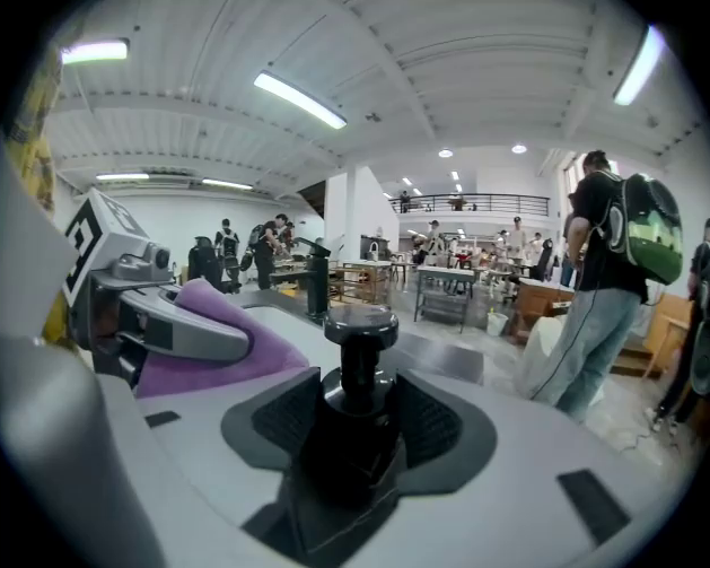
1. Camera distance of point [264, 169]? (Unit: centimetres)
342.0 centimetres
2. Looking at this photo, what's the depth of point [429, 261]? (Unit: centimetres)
350.7 centimetres
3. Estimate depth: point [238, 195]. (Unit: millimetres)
4109 millimetres
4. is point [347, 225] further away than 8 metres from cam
No
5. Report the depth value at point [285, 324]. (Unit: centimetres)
41.2 centimetres
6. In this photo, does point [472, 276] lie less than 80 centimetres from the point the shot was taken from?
No
